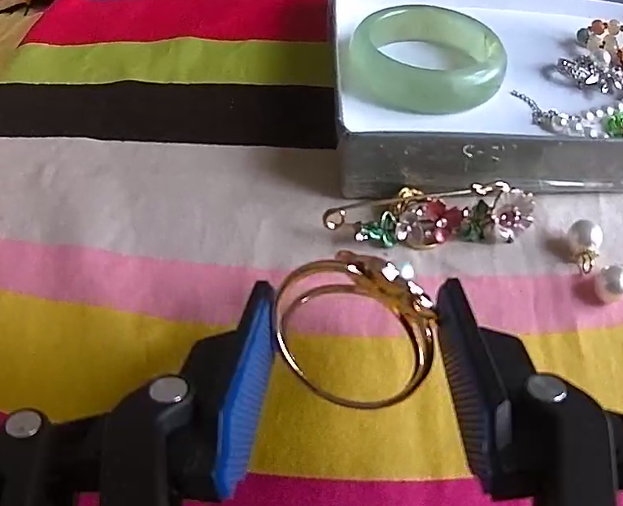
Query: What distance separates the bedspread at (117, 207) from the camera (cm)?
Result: 19.1
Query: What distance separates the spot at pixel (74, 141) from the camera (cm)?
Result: 21.5
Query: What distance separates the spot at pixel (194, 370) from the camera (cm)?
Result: 9.3
